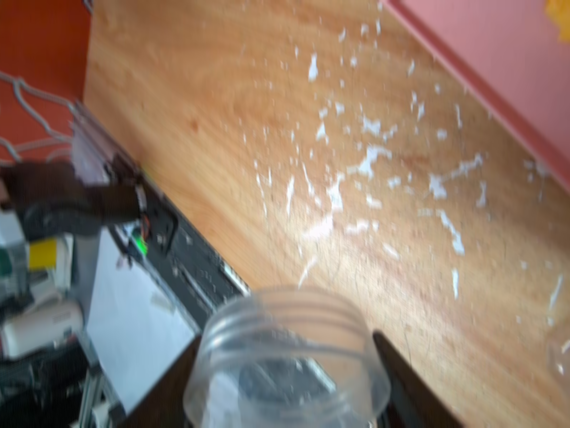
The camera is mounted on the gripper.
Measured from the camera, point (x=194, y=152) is 12.6 inches away.
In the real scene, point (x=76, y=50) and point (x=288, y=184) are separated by 21.7 inches, point to point.
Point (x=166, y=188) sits 14.3 inches from the camera.
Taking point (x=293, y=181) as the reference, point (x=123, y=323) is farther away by 10.4 inches.
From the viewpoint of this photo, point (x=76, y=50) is 18.8 inches away.
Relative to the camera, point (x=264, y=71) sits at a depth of 9.6 inches.
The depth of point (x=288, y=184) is 9.6 inches.
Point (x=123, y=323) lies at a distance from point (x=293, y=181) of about 19.4 inches.
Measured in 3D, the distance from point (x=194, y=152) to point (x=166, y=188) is 3.3 inches.
